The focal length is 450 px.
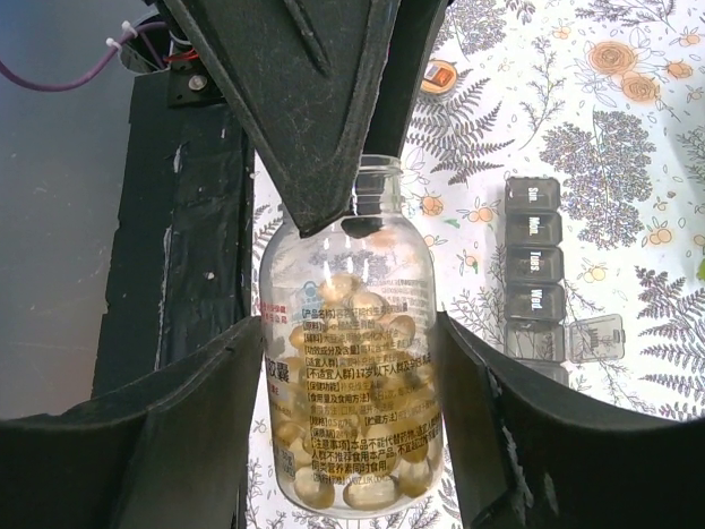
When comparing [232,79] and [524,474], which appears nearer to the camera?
[524,474]

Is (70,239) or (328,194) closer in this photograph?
(328,194)

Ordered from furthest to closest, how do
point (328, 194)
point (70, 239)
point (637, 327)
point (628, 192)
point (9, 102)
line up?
point (9, 102) > point (70, 239) > point (628, 192) > point (637, 327) > point (328, 194)

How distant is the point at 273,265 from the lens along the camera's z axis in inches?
4.74

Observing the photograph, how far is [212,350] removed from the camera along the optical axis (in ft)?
0.36

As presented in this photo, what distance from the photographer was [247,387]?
0.411ft

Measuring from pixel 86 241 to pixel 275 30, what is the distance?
1.262 ft

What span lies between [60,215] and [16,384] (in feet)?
0.52

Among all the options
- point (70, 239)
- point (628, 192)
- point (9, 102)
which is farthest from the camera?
point (9, 102)

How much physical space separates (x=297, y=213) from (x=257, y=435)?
259mm

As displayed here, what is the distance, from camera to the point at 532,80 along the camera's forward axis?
1.324 ft

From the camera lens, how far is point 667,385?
0.29 metres

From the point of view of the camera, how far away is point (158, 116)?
454mm

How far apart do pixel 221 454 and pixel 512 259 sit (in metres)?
0.27

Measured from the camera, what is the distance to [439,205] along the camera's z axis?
0.37m

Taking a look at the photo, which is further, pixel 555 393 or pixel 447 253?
pixel 447 253

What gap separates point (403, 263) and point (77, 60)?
0.56 metres

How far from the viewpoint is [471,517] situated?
103 millimetres

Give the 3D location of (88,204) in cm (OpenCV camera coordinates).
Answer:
(-25.3, -5.8, 42.4)

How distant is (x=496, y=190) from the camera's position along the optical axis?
0.37 m

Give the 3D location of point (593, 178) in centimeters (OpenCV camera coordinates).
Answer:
(19.5, -7.0, 35.9)

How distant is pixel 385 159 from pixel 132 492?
89 millimetres

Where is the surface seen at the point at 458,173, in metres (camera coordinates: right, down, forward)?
(0.090, -0.077, 0.378)
